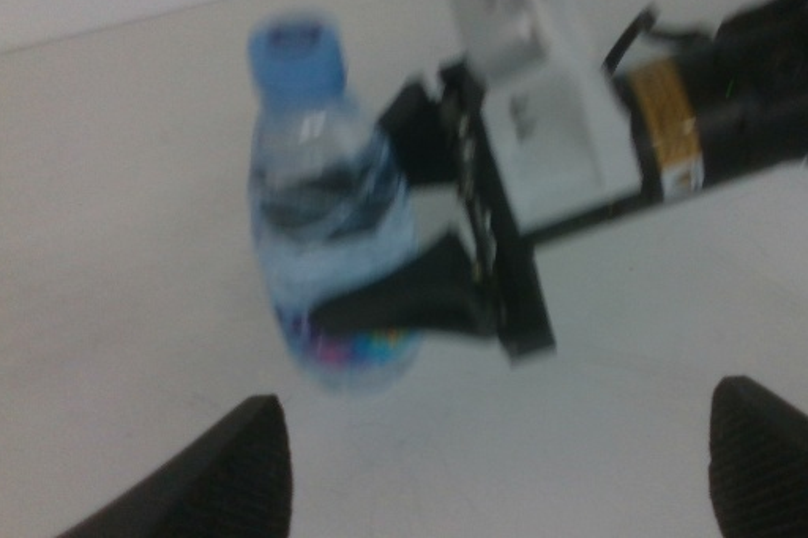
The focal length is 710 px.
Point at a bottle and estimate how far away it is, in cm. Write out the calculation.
Pixel: (333, 224)
Edges: (252, 218), (405, 187)
Apparent size = sqrt((405 - 252)^2 + (218 - 187)^2) = 156 px
Real size: about 5.5 cm
Distance = focal length * real size / apparent size = 710 * 5.5 / 156 = 25.0 cm
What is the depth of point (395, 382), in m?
0.392
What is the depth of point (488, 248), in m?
0.257
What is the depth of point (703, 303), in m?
0.452
